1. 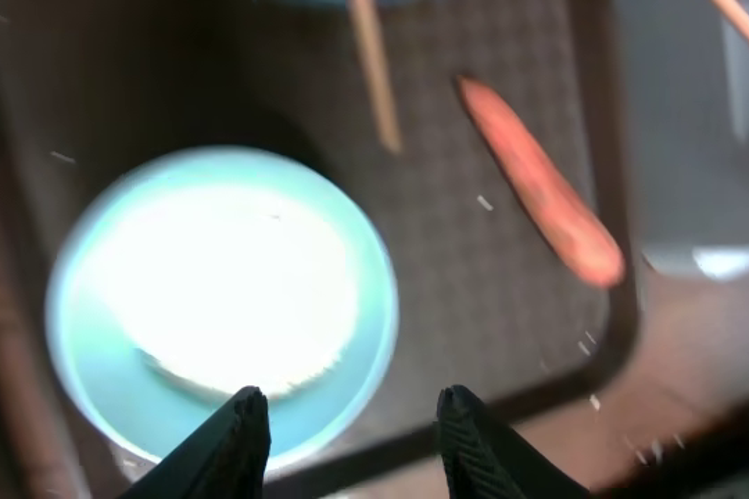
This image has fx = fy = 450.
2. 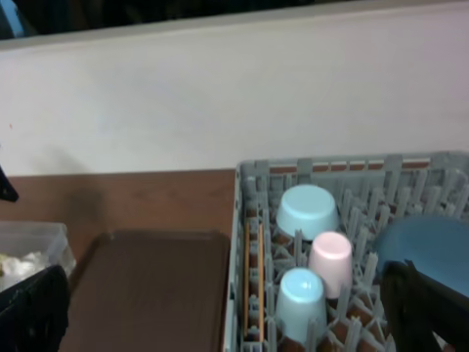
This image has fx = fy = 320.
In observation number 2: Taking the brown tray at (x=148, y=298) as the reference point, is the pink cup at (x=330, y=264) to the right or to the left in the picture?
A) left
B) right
B
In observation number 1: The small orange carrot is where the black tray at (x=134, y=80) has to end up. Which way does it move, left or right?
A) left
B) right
B
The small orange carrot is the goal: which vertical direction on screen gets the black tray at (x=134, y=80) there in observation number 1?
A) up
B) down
B
